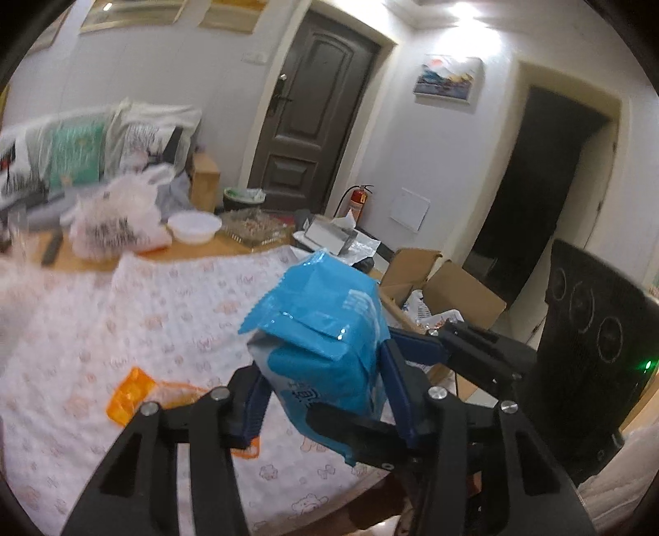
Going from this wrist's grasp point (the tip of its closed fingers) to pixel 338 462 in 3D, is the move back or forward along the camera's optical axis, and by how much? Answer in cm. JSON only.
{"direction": "forward", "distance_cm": 10.7}

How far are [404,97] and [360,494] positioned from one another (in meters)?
2.502

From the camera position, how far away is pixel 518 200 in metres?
2.217

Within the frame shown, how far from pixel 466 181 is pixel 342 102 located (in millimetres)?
1357

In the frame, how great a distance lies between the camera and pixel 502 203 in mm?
2406

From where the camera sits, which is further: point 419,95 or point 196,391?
point 419,95

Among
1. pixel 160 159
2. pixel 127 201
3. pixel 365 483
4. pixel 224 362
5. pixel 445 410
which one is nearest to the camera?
pixel 445 410

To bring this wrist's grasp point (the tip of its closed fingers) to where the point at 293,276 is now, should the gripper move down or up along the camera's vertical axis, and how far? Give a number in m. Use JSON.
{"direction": "up", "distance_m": 0.036}

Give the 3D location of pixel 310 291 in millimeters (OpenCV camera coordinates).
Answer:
(-8, 5, 108)

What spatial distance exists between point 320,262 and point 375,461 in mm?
96

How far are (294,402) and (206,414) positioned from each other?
4.4 cm

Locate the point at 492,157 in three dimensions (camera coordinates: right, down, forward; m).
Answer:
(1.096, -0.814, 1.284)

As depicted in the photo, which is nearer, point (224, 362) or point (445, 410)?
point (445, 410)

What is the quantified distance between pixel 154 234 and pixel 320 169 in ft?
6.910

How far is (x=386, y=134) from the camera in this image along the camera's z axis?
1.981 metres

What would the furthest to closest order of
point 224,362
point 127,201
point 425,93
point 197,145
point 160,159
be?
point 425,93, point 197,145, point 160,159, point 127,201, point 224,362

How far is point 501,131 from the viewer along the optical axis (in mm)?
1179

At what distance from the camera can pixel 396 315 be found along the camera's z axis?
29.5 centimetres

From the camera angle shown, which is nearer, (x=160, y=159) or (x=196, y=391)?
(x=196, y=391)

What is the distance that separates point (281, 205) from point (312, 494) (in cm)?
233.7

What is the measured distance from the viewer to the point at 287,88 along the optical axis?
5.318 ft

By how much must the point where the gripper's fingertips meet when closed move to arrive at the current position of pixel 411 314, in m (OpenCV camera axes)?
(0.149, 0.028, 0.304)

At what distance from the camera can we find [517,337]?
1526mm

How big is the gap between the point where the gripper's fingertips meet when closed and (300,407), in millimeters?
38

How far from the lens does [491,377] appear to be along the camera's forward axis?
116 mm

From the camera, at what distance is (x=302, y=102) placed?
69.46 inches

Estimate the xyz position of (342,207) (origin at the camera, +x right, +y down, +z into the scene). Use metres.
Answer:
(0.126, -0.684, 2.343)
